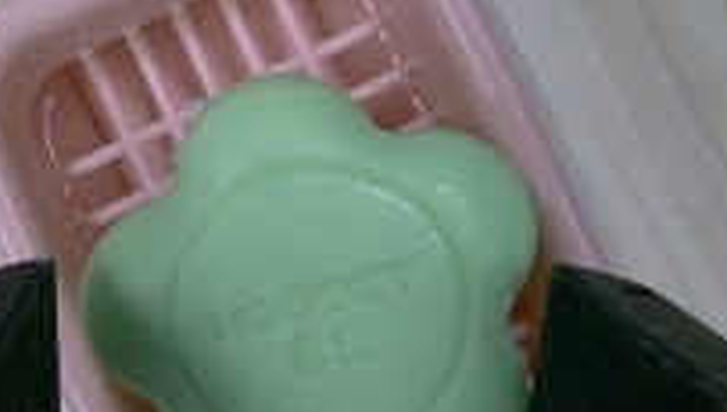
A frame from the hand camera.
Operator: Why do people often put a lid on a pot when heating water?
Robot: A lid keeps the heat in, so the water boils sooner.
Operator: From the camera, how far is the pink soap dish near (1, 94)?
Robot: ~11.7 centimetres
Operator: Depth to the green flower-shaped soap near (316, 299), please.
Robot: ~10.1 centimetres
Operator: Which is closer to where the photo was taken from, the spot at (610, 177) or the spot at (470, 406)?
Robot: The spot at (470, 406)
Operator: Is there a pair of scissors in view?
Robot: No, there are no scissors in view.
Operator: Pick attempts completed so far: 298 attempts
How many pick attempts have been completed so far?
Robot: 298 attempts.
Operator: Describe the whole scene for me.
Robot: A pale green, flower-shaped bar of soap with lettering pressed into its top rests in a pink plastic dish with a grid base. The dish sits on a light-coloured surface, and dark gripper fingers show at the left and right edges.
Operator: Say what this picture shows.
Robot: It shows a green flower-shaped soap in a pink slatted dish, with dark gripper fingers on either side.
